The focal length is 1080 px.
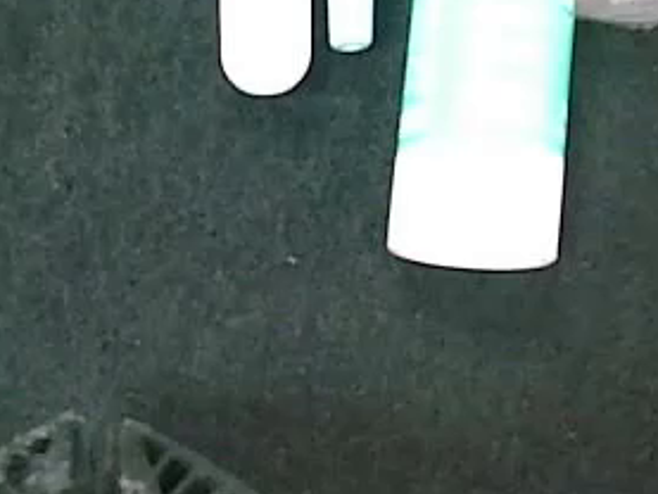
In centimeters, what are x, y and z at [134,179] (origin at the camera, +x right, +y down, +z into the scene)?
(-2.7, -0.9, 14.7)

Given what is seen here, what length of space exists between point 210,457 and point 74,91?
5.4 centimetres

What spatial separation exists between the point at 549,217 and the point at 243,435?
5.0 cm

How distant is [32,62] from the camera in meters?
0.15

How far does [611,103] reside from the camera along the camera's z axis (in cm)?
16.1

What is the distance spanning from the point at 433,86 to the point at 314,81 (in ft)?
0.06

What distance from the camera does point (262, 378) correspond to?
0.15m

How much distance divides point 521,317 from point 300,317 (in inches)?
1.23

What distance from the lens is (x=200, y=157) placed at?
5.87 inches

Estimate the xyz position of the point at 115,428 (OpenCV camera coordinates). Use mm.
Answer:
(-29, 25, 144)

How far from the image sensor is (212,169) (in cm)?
14.9

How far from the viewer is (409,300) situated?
0.504ft

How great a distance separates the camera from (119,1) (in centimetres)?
14.8

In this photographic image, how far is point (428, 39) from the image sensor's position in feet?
0.48

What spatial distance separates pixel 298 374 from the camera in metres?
0.15

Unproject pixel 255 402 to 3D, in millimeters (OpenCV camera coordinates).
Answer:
(-10, 22, 149)

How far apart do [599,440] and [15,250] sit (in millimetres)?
86
